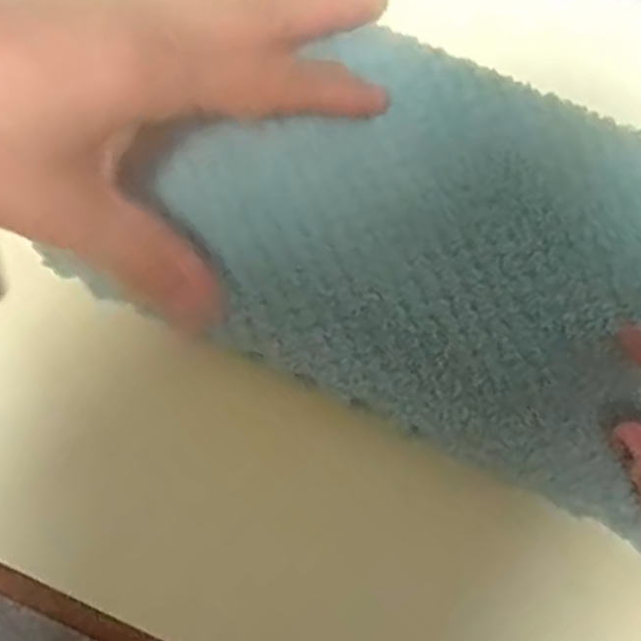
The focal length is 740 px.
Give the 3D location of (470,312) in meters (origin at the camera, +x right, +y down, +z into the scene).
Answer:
(0.046, -0.003, 0.226)

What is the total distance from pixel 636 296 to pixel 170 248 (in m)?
0.140

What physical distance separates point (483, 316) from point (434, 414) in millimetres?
34

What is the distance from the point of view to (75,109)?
0.607 ft

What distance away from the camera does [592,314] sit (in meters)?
0.225

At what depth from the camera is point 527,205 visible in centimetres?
23.1

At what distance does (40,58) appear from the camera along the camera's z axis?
0.181m

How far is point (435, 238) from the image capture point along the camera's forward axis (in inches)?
9.07

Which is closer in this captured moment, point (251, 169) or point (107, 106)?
point (107, 106)

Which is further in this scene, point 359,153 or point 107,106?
point 359,153

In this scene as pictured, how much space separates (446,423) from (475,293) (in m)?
0.041

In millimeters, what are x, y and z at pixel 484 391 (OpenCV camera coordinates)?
(49, 21, 221)

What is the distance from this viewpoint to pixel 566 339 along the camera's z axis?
0.733 ft

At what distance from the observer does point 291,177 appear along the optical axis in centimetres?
23.2

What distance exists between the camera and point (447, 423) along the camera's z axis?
0.723 ft

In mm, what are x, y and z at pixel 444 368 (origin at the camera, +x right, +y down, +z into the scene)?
(37, 14, 223)

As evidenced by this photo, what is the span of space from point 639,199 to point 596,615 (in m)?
0.125

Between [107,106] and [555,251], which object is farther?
[555,251]

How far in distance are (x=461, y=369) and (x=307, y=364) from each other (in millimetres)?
46

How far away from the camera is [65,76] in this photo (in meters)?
0.183

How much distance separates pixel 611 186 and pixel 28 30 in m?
0.174
